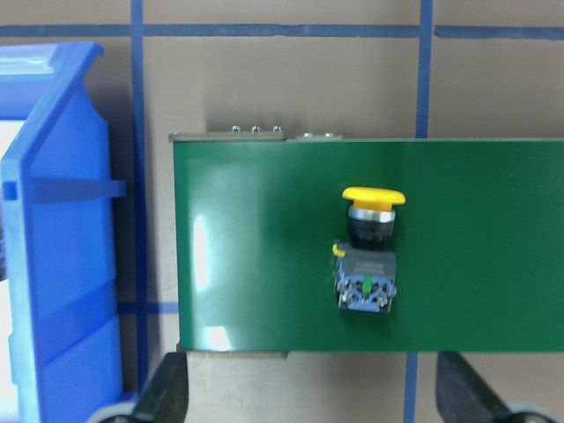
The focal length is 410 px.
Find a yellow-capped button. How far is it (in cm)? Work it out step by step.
Pixel: (368, 198)
Endpoints: (343, 196), (404, 201)
Size in the image = √((404 - 343)² + (201 - 196)²) = 61 px
True size ≈ 4.2 cm
Depth = focal length × true size / size in the image = 410 × 4.2 / 61 = 28.2 cm
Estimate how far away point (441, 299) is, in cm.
28.8
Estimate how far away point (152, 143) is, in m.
0.351
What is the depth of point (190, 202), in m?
0.285
